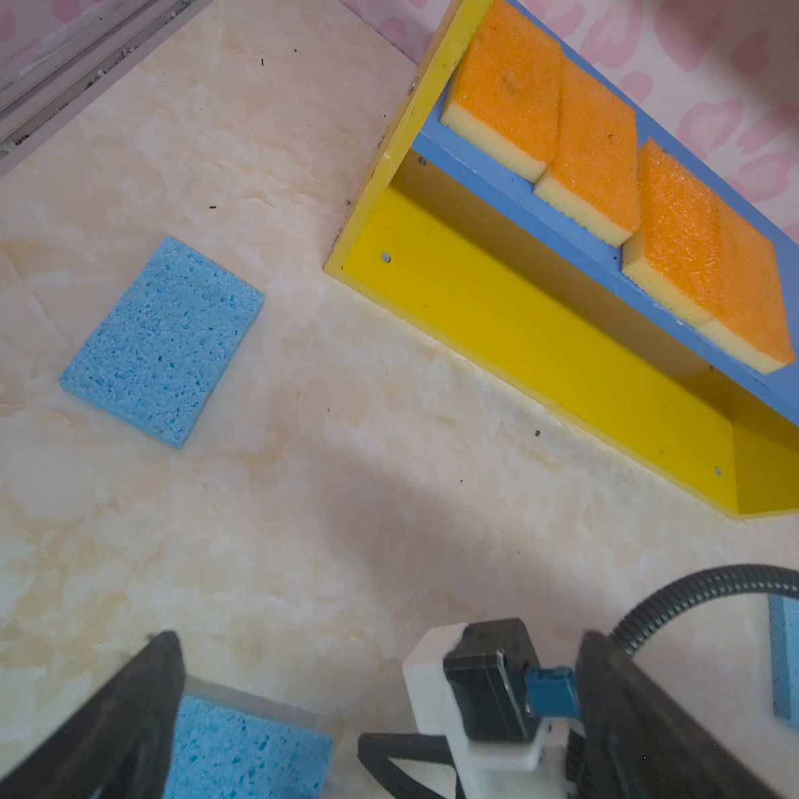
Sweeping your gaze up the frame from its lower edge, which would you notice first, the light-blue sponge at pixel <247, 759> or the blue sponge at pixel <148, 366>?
the light-blue sponge

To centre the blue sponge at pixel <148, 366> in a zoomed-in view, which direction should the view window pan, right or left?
left

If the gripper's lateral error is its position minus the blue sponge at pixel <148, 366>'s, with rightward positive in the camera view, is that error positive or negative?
positive

